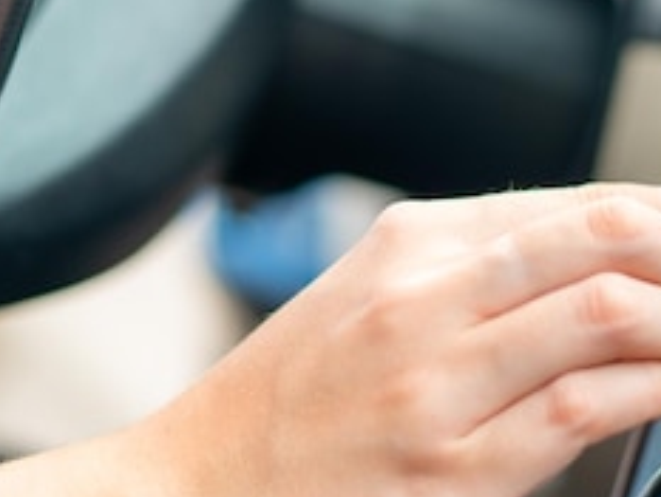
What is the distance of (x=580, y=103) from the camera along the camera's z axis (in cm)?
118

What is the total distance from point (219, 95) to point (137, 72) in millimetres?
54

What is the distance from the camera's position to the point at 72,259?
91 centimetres

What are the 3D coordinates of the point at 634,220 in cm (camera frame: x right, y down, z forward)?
(9, -1, 52)

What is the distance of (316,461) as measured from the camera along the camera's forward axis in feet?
1.79

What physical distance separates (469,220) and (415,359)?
0.17 ft

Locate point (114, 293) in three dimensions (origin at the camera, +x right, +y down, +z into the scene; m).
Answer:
(-0.18, 0.04, 1.61)

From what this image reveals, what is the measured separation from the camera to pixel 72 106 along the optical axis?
34.8 inches

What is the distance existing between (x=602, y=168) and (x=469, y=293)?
69 cm

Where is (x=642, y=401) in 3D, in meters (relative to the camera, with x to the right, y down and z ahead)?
(0.09, 0.04, 0.53)

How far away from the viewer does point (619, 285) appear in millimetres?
513

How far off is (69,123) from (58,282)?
87 millimetres

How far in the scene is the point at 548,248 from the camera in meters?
0.52

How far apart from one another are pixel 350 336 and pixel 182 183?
415mm

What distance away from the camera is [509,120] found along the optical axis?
3.80 feet

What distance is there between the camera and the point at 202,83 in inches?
36.2

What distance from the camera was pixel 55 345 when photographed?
1.60m

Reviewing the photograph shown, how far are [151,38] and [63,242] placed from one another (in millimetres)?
107
